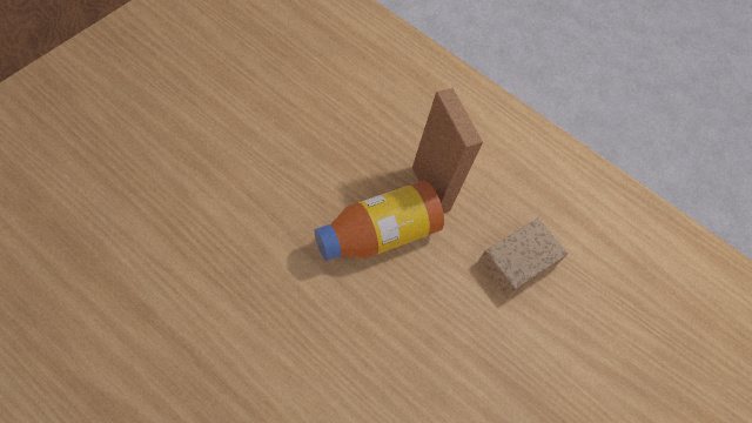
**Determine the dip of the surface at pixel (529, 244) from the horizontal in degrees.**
0 degrees.

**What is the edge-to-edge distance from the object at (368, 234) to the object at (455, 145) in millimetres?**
9 mm.

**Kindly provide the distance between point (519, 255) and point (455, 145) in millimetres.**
124 mm.

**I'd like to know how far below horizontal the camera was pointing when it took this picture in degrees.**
61 degrees.

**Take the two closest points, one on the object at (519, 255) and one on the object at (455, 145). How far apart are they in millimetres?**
55 mm.

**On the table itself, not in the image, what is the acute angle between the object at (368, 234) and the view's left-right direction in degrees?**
24 degrees.

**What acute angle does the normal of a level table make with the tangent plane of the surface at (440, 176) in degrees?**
0 degrees.

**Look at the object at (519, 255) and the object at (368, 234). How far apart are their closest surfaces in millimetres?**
42 mm.

